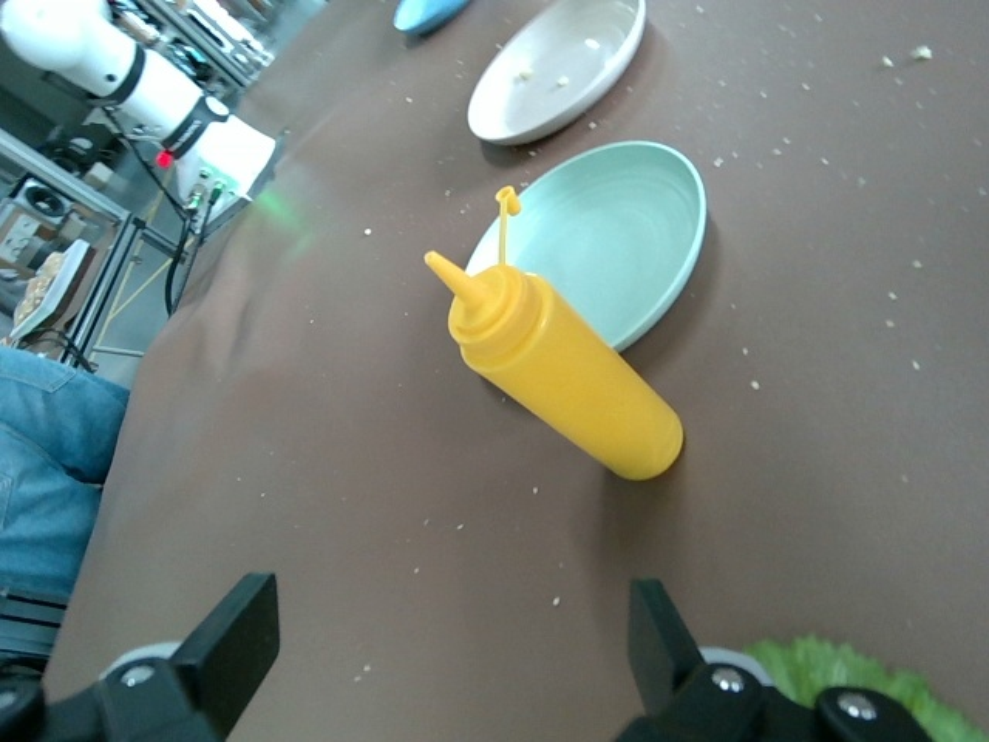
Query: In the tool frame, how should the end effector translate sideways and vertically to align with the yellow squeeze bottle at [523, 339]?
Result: 0.8 in to the right and 2.5 in up
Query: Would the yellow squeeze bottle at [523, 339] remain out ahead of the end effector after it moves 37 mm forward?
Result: yes
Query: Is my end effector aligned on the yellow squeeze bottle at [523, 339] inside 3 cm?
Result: no
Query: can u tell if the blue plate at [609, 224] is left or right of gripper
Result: right
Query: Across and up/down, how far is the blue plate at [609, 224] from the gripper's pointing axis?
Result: 3.7 in to the right and 5.4 in up
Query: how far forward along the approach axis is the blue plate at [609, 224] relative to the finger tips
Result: 11.5 in
